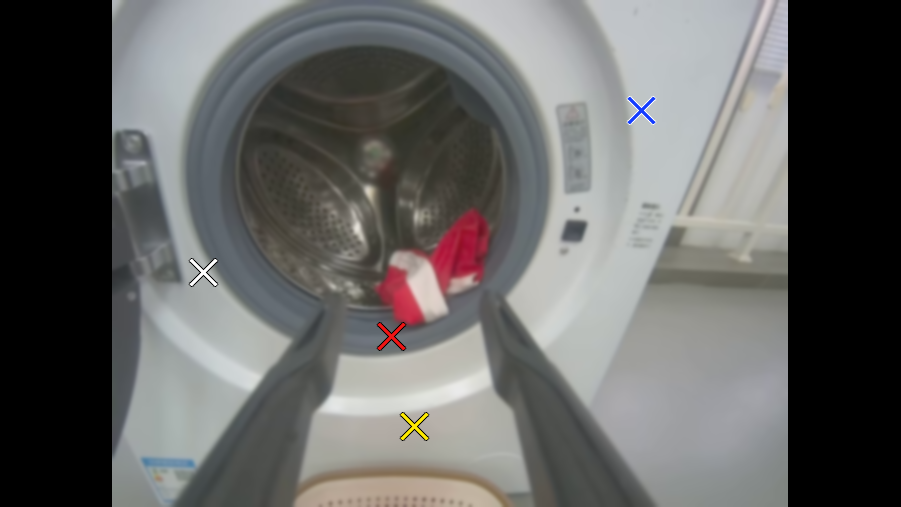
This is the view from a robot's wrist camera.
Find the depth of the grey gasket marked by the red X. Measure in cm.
around 40.1 centimeters

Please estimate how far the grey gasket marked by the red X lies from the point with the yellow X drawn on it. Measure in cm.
around 13.9 centimeters

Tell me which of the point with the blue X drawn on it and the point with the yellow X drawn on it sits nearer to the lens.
the point with the blue X drawn on it

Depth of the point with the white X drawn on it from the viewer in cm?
around 32.2 centimeters

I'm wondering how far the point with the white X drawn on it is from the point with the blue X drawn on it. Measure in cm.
around 44.4 centimeters

